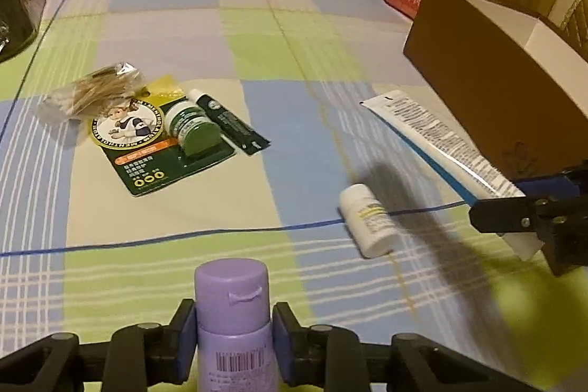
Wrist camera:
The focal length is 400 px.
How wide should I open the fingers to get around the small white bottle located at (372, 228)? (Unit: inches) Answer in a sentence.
The breadth of the small white bottle located at (372, 228) is about 1.1 inches.
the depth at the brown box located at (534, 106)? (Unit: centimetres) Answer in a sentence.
The brown box located at (534, 106) has a depth from the camera of 25.9 centimetres.
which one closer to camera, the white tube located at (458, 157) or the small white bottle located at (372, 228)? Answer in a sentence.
Comparing the white tube located at (458, 157) with the small white bottle located at (372, 228), the nearer to the camera is the white tube.
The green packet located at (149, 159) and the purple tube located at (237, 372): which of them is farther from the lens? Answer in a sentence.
Ranking the green packet located at (149, 159) and the purple tube located at (237, 372) by depth, the farther comes out as the green packet.
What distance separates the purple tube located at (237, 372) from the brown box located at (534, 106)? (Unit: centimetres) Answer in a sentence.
As the crow flies, the purple tube located at (237, 372) to the brown box located at (534, 106) is 32.1 centimetres.
